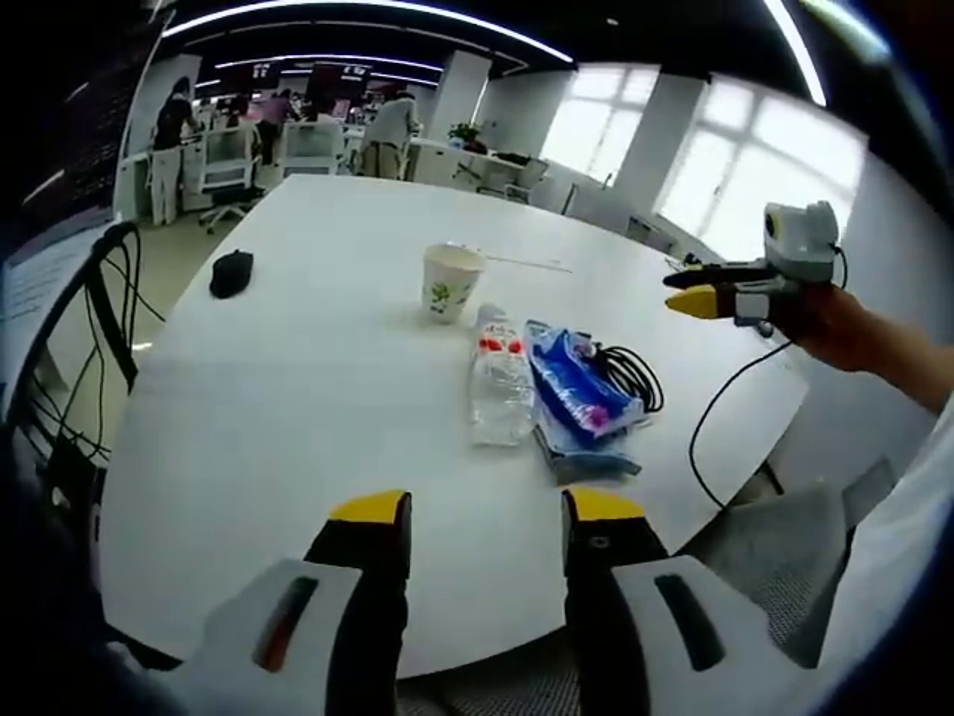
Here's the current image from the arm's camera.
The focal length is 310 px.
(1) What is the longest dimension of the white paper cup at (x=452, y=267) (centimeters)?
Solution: Approximately 9.3 cm
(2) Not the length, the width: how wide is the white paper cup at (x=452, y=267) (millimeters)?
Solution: Approximately 61 mm
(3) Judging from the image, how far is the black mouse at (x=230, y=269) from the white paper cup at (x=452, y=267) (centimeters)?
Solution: Approximately 29.5 cm
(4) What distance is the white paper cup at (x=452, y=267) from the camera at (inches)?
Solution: Approximately 13.2 in
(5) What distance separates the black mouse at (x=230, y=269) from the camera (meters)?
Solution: Approximately 0.294 m
